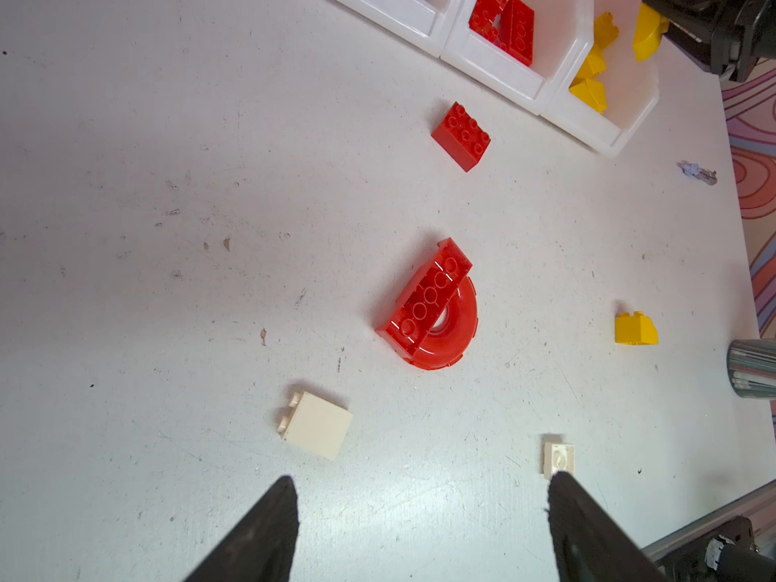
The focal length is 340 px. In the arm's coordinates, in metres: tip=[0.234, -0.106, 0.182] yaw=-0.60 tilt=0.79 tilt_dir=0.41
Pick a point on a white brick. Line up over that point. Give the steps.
White brick: at (317, 432)
Going straight down, the gripper lands at: (308, 422)
Error right in the image ≈ 0.007 m
Error up in the image ≈ -0.006 m
Image right, in the arm's axes = (cos(yaw), sin(yaw)) = (cos(-0.60), sin(-0.60)) = (0.825, -0.565)
Image up, in the arm's axes = (-sin(yaw), cos(yaw)) = (0.565, 0.825)
Move = error right × image right + error up × image up = 0.007 × (0.825, -0.565) + (-0.006) × (0.565, 0.825) = (0.002, -0.009) m
Target = tip + move = (0.234, -0.106) + (0.002, -0.009) = (0.236, -0.115) m
Length of the move = √(0.002² + (-0.009)²) = 0.009 m
Lined up already (within 0.02 m)? 0.009 < 0.02, so yes
